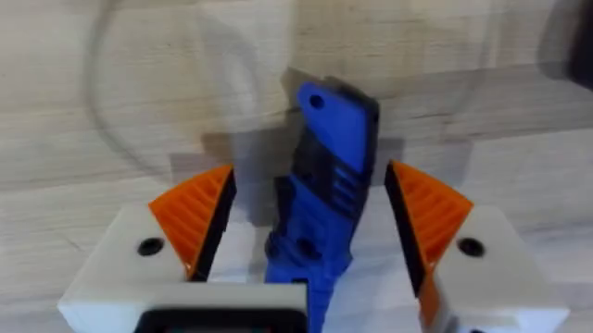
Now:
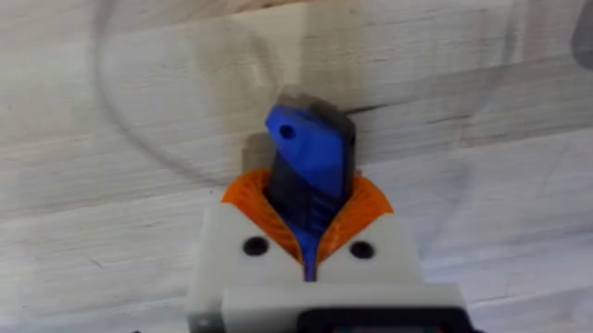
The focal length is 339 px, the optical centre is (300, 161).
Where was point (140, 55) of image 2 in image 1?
[147, 32]
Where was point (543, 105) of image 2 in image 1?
[513, 109]
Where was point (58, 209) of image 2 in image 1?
[42, 185]
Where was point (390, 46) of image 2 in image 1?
[383, 43]
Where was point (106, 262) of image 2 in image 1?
[86, 245]
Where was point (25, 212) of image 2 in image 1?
[5, 186]
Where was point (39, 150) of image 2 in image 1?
[30, 121]
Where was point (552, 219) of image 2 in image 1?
[518, 217]
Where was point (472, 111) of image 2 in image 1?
[452, 109]
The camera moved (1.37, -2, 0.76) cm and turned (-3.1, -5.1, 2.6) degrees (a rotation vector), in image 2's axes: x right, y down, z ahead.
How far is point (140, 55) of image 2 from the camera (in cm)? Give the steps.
Same point in image 1: (147, 32)
Lens distortion: small
With the camera's turn undone = (147, 32) rotated by (3.1, 5.1, -2.6) degrees = (173, 22)
Disparity in x = 173 - 140 = 33 px
Pixels from centre = 173 - 300 = -127 px
Depth = (focal length * move right - pixels from centre * move ahead) / disparity = (339 * 1.37 - (-127) * 0.76) / 33 = (464.43 - (-96.52)) / 33 = 560.95 / 33 = 17.0 cm
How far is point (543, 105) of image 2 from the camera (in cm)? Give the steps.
Same point in image 1: (513, 109)
Lens distortion: small
With the camera's turn undone = (513, 109) rotated by (3.1, 5.1, -2.6) degrees = (557, 75)
Disparity in y = 75 - 105 = -30 px
Pixels from centre = 75 - 161 = -86 px
Depth = (focal length * move down - pixels from centre * move ahead) / disparity = (339 * (-2) - (-86) * 0.76) / (-30) = (-678 - (-65.36)) / (-30) = -612.64 / (-30) = 20.4 cm
